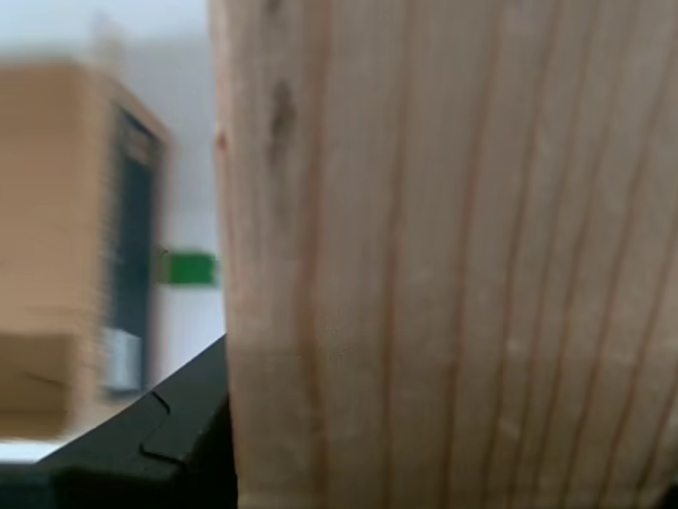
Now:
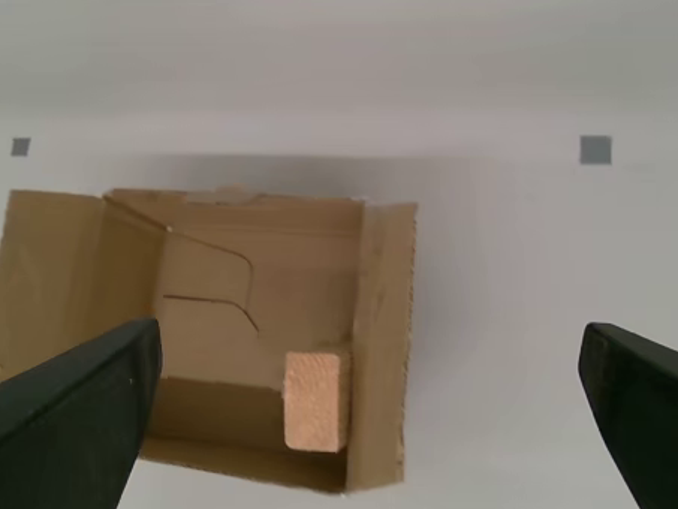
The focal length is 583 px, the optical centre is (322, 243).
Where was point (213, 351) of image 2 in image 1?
out of view
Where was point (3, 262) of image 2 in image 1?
out of view
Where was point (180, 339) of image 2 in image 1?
out of view
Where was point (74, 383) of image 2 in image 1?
on the gripper
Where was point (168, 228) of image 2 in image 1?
out of view
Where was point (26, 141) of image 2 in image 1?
out of view
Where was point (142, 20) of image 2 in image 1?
out of view
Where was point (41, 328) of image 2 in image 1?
out of view
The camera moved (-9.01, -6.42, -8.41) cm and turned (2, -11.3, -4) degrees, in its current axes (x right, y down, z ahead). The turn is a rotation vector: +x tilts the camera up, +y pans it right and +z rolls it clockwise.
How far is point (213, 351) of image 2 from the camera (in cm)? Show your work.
Same point in image 1: out of view, so can't triangulate
Depth by eye ≈ 53.1 cm
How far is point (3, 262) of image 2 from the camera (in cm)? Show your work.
Same point in image 1: out of view, so can't triangulate
Depth by eye ≈ 40.3 cm
